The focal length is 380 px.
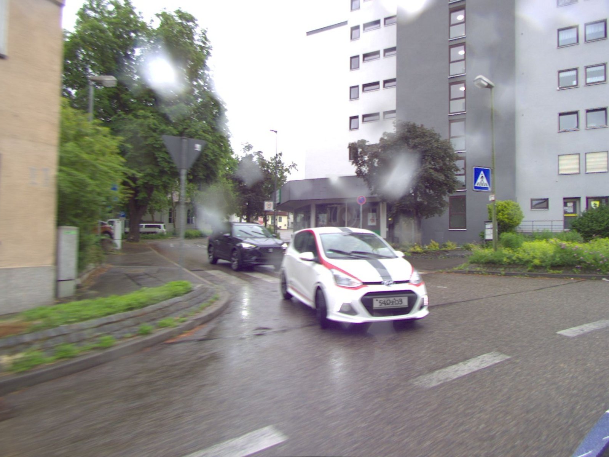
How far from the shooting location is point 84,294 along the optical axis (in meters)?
8.54

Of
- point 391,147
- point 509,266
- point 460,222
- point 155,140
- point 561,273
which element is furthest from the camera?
point 460,222

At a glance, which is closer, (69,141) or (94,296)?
(94,296)

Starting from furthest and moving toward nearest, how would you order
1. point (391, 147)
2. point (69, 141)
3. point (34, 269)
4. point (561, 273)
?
1. point (391, 147)
2. point (561, 273)
3. point (69, 141)
4. point (34, 269)

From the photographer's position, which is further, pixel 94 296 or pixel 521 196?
pixel 521 196

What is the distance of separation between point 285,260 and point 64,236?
4.80 m

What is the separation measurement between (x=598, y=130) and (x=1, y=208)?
29.8 m

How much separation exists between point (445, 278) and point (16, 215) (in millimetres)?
10018

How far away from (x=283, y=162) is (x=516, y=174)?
1074 inches

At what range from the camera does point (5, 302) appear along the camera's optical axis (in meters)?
6.76

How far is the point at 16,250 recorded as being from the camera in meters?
6.95

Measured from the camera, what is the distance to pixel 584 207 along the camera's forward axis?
2375 centimetres

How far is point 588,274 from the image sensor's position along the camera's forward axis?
1029 centimetres

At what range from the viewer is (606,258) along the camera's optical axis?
10554 mm

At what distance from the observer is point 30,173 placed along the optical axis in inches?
281

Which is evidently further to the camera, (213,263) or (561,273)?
(213,263)

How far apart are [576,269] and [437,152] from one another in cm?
827

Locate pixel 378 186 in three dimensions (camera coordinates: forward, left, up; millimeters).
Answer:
(19891, -3941, 2143)

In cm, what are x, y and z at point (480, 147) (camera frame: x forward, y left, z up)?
(2643, -1252, 556)

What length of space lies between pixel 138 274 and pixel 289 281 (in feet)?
19.5

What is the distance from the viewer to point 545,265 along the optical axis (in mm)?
11153

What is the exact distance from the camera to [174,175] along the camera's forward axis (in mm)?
24031

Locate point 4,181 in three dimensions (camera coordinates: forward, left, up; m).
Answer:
(6.82, 5.28, 0.79)
